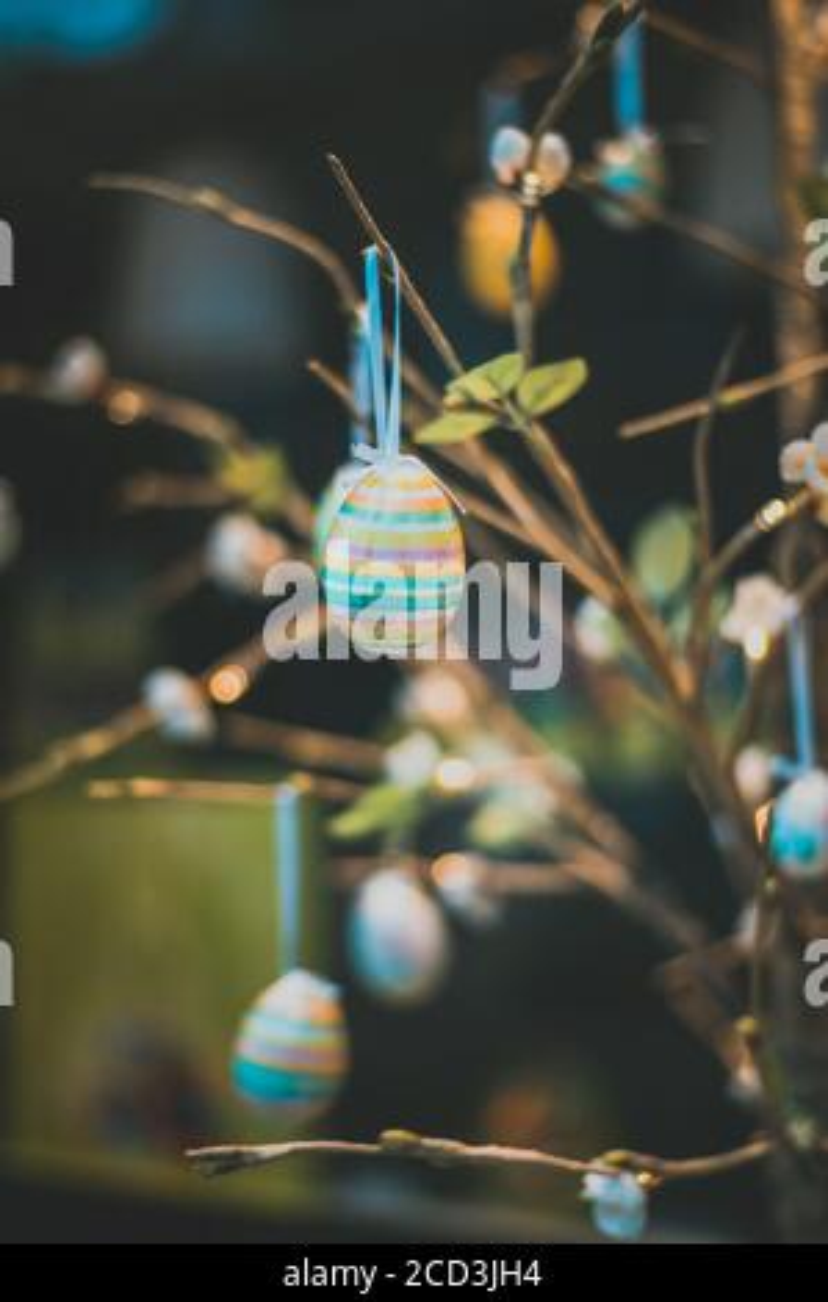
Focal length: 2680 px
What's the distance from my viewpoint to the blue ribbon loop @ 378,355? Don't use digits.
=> Eighty centimetres
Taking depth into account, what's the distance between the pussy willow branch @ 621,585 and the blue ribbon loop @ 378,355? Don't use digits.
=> Eleven centimetres
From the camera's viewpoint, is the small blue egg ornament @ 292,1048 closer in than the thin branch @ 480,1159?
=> No
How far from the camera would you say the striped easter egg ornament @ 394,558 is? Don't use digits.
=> Seventy-nine centimetres
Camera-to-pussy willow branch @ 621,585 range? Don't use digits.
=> Eighty-five centimetres
